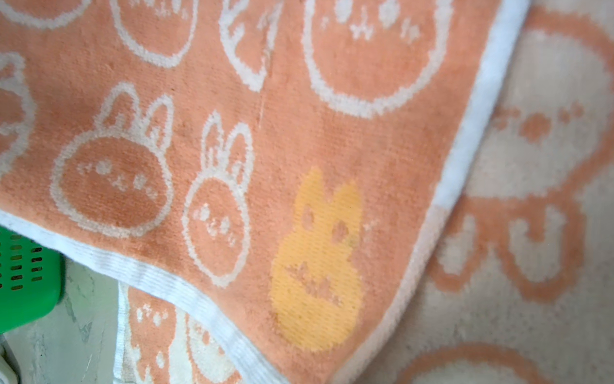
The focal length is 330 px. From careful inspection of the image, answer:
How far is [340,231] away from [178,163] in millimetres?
88

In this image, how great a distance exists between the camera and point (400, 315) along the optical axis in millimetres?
94

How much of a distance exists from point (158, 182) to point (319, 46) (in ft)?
0.320

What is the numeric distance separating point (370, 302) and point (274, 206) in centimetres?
4.7

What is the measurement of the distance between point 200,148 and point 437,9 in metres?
0.104

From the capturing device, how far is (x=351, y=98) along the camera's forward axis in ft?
0.333

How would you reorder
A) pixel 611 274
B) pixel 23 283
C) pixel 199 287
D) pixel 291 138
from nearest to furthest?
pixel 611 274 → pixel 291 138 → pixel 199 287 → pixel 23 283

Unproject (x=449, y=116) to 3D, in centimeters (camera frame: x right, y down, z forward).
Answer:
(3.8, -1.8, 8.5)

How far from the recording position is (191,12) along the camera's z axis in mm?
149

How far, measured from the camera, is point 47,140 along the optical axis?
16.2 centimetres

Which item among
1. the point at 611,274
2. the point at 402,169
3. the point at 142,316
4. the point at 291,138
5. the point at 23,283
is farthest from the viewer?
the point at 23,283

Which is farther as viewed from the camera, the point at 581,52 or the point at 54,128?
the point at 54,128

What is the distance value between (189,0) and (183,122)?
4.6 centimetres

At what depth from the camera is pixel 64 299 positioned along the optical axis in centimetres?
29.4

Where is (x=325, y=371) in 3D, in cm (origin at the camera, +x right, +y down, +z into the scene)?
(0.7, 5.8, 10.8)

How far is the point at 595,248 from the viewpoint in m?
0.068

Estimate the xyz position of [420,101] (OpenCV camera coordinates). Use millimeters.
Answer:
(31, -23, 90)

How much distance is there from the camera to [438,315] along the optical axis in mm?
89

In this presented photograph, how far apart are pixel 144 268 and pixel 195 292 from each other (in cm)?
2.7

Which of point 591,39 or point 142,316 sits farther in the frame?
point 142,316

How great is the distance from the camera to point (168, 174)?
0.519 ft

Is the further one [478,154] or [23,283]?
[23,283]

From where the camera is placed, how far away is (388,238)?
96 millimetres
